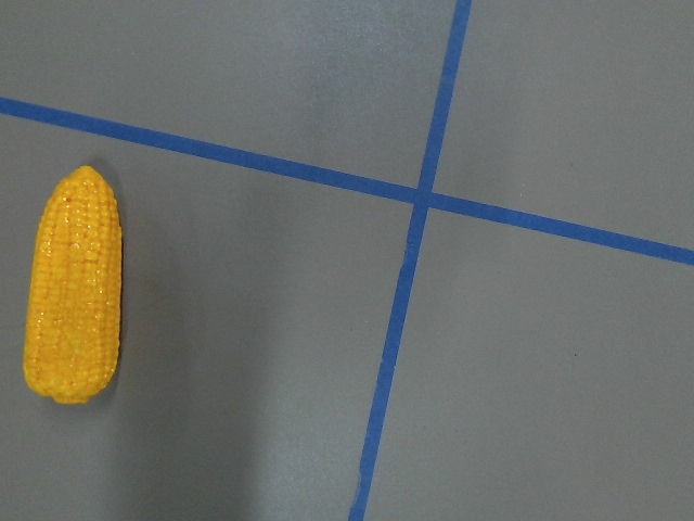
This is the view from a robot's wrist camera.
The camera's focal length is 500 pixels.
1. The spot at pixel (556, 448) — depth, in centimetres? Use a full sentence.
Measured from the camera, the spot at pixel (556, 448) is 33.6 centimeters away.
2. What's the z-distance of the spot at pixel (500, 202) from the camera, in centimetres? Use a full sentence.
The spot at pixel (500, 202) appears at a camera distance of 33.0 centimeters.
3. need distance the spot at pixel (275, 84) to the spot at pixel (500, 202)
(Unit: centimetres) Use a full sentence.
Going straight from the spot at pixel (275, 84) to the spot at pixel (500, 202) covers 16.5 centimeters.
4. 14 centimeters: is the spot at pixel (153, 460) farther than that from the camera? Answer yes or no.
yes
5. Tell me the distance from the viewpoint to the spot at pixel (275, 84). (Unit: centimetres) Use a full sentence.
The range from the camera to the spot at pixel (275, 84) is 31.9 centimeters.
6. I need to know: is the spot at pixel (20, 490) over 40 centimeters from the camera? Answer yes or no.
no
